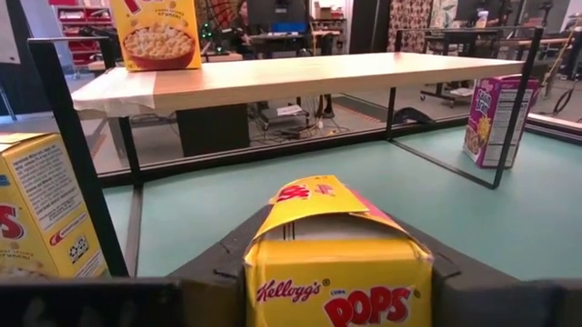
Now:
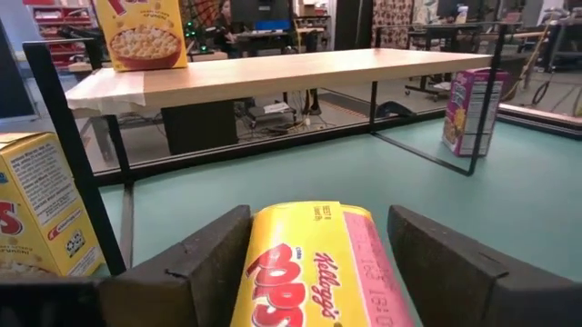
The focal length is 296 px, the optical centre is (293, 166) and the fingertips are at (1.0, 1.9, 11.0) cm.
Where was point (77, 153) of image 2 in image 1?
[81, 156]
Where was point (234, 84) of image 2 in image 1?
[248, 87]
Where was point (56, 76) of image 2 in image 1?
[62, 76]
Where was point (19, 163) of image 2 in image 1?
[22, 166]
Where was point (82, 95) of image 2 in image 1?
[89, 96]
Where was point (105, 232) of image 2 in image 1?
[108, 236]
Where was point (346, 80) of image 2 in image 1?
[367, 85]
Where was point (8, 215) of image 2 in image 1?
[9, 219]
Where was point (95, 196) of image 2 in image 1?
[99, 200]
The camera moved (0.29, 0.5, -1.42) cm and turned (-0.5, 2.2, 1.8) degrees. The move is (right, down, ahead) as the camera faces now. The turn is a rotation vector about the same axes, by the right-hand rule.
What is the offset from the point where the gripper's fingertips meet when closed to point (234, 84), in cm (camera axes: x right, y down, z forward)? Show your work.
Match in image 1: (248, 87)
Lens distortion: small
With the camera's turn undone = (248, 87) rotated by (0.5, -2.2, -1.8) degrees = (234, 85)
Disparity in y = 85 - 84 = 1 px, too small to triangulate
Depth by eye ≈ 22.1 cm
Right of the camera = (x - centre x) · depth / focal length = (234 - 293) · 22.1 / 296 = -4.4 cm
Down from the camera = (y - centre y) · depth / focal length = (84 - 166) · 22.1 / 296 = -6.1 cm
Offset = (right, down, depth) - fingertips = (-4.4, -6.1, 22.1) - (1.0, 1.9, 11.0) = (-5.4, -8.0, 11.1) cm
Between the fingers? no
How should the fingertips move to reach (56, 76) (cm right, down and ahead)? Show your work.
Match in image 1: (62, 76)
Lens distortion: small
With the camera's turn undone = (62, 76) rotated by (0.5, -2.2, -1.8) degrees = (40, 78)
Disparity in x = 40 - 56 = -16 px
Pixels from centre = 40 - 293 = -253 px
Depth = (focal length · move right - pixels from centre · move ahead) / disparity = (296 · 0.29 - (-253) · (-1.42)) / (-16) = (85.84 - 359.26) / (-16) = -273.42 / (-16) = 17.1 cm
Right of the camera ≈ -13.9 cm
Down from the camera ≈ -5.3 cm
Offset = (right, down, depth) - fingertips = (-13.9, -5.3, 17.1) - (1.0, 1.9, 11.0) = (-14.9, -7.2, 6.1) cm
Between the fingers? no
